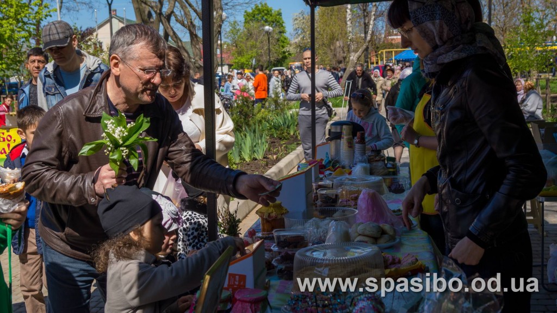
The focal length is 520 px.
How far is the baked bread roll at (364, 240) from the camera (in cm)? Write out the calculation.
Edge pixels: (354, 240), (376, 243)
Physical size: about 11.4 cm
Size in pixels = sqrt((376 - 354)^2 + (243 - 240)^2) = 22 px
Depth = focal length * physical size / size in pixels = 520 * 11.4 / 22 = 269.5 cm
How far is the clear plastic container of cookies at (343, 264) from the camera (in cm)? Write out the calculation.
Edge pixels: (293, 268), (384, 266)
Physical size: about 36.6 cm
Size in pixels = sqrt((384 - 293)^2 + (268 - 266)^2) = 91 px
Depth = focal length * physical size / size in pixels = 520 * 36.6 / 91 = 209.1 cm
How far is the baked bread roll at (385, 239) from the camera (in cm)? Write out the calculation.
Edge pixels: (376, 240), (395, 236)
Physical size: about 9.8 cm
Size in pixels = sqrt((395 - 376)^2 + (240 - 236)^2) = 19 px
Depth = focal length * physical size / size in pixels = 520 * 9.8 / 19 = 268.2 cm
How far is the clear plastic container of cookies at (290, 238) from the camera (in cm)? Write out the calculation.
Edge pixels: (274, 239), (309, 239)
Physical size: about 16.8 cm
Size in pixels = 309 - 274 = 35 px
Depth = focal length * physical size / size in pixels = 520 * 16.8 / 35 = 249.6 cm
